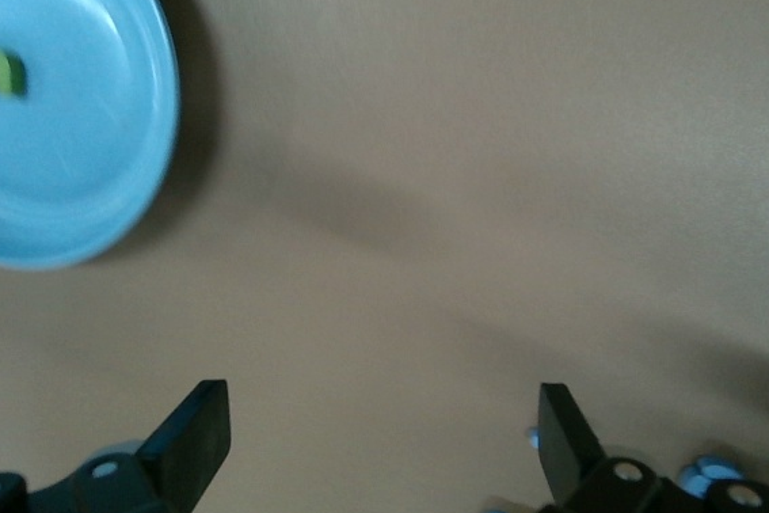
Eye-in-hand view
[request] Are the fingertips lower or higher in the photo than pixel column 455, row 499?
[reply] higher
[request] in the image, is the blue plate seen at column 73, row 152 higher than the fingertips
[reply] yes
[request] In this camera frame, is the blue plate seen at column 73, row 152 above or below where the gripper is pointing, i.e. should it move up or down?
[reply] up
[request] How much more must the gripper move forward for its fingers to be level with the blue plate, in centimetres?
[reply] 12.9 cm
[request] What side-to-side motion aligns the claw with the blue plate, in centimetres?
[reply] left by 17.8 cm
